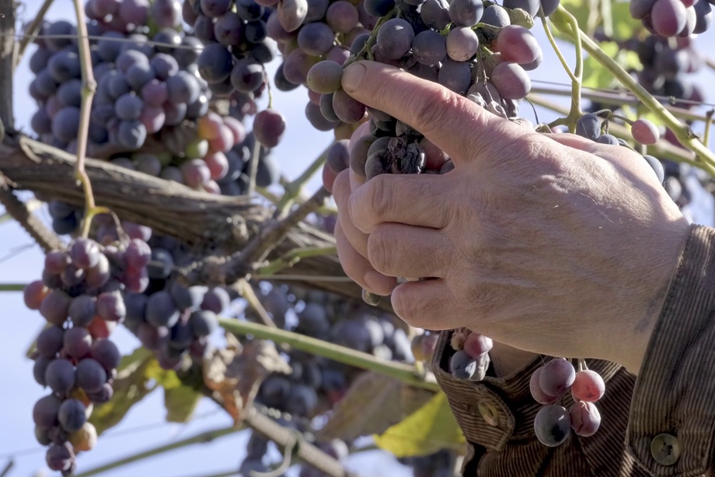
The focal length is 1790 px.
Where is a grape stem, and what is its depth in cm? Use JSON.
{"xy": [704, 152], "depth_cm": 78.5}
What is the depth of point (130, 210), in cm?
106.9
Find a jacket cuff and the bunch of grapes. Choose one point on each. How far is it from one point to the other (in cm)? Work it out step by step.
Jacket cuff: at (693, 353), depth ≈ 66.6 cm
Bunch of grapes: at (80, 338), depth ≈ 98.1 cm
Offset in the image plane ≈ 30.1 cm
Depth offset = 98.1 - 66.6 = 31.5 cm
Straight-line distance = sqrt(offset in the image plane^2 + depth offset^2) = sqrt(30.1^2 + 31.5^2) = 43.6 cm
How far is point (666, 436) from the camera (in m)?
0.674
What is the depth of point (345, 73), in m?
0.689
